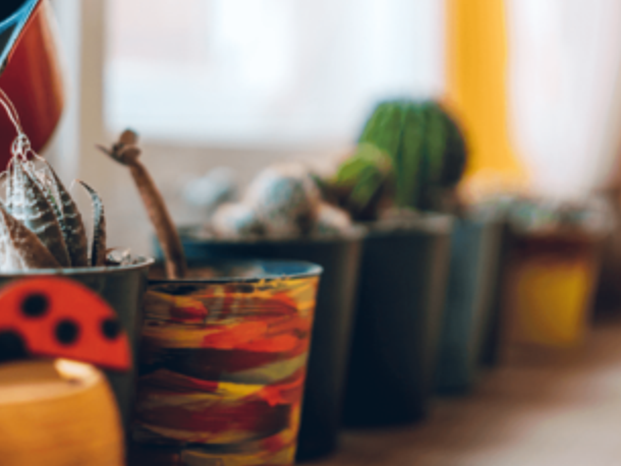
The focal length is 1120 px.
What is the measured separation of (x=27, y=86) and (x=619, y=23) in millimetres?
1192

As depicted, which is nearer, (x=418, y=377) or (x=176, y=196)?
(x=418, y=377)

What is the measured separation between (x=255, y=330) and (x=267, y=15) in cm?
105

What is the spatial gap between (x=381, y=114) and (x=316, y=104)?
0.55m

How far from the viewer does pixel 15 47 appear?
1.84ft

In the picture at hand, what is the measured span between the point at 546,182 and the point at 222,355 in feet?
3.83

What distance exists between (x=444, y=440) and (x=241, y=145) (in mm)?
509

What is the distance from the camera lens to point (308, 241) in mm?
679

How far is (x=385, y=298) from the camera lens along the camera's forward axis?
80 cm

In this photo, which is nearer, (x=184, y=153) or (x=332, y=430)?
(x=332, y=430)

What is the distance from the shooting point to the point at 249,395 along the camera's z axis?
1.88 feet

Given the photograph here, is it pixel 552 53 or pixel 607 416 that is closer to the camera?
pixel 607 416

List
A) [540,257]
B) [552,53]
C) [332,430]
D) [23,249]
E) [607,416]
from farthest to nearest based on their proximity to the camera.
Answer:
[552,53]
[540,257]
[607,416]
[332,430]
[23,249]

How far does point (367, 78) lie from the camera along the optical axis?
5.72 ft

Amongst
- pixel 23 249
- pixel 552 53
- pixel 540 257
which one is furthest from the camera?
pixel 552 53

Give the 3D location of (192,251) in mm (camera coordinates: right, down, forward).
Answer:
(-72, 11, 676)

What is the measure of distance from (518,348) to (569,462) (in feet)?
1.81

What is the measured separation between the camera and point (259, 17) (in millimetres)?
1552

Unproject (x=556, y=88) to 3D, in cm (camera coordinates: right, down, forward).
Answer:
(36, -21, 166)

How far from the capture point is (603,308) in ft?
5.19

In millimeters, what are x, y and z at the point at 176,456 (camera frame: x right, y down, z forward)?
(-69, 115, 575)

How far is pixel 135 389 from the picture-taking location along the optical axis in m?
0.54

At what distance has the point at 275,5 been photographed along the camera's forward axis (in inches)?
61.3
